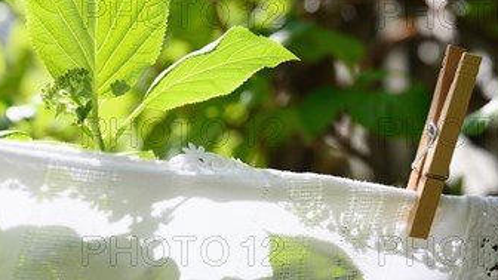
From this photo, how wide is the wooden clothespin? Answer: The true width of the wooden clothespin is 1.3 centimetres.
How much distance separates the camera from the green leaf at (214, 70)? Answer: The green leaf at (214, 70) appears at a camera distance of 52.3 centimetres.
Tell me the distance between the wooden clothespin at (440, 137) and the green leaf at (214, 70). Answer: The actual distance between the wooden clothespin at (440, 137) and the green leaf at (214, 70) is close to 9.1 centimetres.
